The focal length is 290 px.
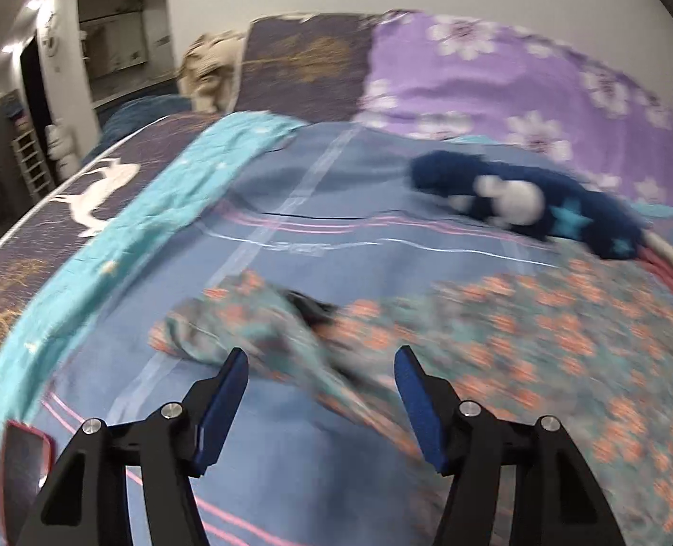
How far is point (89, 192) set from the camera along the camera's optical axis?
37.2 cm

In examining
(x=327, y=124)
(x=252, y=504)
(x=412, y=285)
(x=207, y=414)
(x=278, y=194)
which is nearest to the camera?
(x=207, y=414)

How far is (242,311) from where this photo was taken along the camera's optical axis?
173 mm

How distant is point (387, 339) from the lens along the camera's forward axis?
0.188 m

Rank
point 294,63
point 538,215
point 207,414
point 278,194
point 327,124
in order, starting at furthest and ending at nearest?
point 294,63 → point 327,124 → point 278,194 → point 538,215 → point 207,414

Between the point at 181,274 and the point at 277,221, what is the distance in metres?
0.145

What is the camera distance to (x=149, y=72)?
7.483 ft

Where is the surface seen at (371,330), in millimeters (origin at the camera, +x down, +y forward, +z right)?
(39, 195, 23)

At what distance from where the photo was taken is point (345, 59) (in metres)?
0.814

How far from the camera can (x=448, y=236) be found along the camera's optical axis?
0.294m

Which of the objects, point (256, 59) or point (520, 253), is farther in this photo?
point (256, 59)

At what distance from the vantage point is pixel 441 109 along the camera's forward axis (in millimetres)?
763

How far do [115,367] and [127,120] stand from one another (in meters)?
0.884

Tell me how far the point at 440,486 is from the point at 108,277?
0.355 m

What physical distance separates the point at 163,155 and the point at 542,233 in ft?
2.076

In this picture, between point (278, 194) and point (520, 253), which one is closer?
point (520, 253)

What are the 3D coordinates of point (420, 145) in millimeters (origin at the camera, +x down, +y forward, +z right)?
(-296, 616, 197)

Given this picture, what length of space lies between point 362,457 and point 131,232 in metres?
0.362

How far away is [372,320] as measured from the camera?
20.4cm

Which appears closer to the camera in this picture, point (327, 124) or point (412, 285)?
point (412, 285)

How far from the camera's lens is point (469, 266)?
0.833ft

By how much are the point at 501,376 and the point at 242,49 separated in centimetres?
125.7

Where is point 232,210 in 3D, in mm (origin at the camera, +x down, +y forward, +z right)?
(-87, 383, -143)
